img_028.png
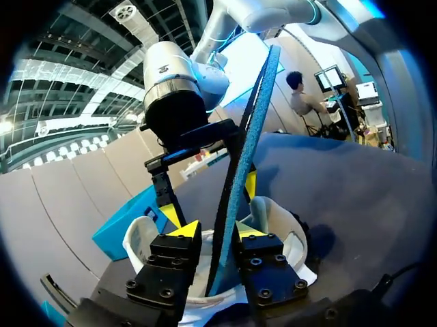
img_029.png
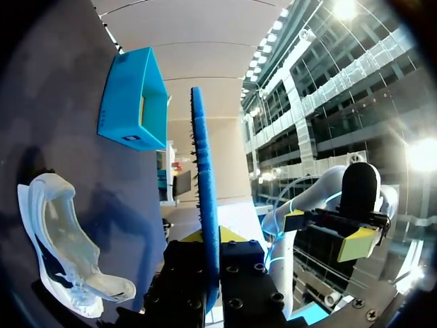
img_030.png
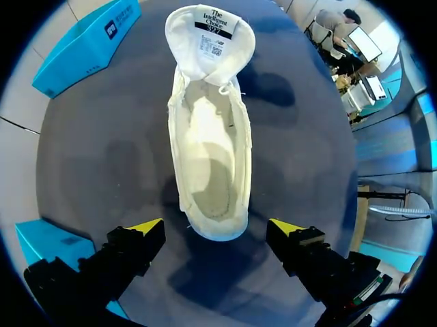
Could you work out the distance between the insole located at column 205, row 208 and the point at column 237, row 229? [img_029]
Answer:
around 195.8 centimeters
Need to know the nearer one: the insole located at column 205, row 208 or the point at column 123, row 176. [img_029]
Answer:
the insole located at column 205, row 208
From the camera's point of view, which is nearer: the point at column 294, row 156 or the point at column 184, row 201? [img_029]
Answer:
the point at column 184, row 201
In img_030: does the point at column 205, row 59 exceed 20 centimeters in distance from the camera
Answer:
no
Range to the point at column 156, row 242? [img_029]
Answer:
around 73.9 centimeters
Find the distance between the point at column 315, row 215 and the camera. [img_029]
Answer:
around 18.2 centimeters
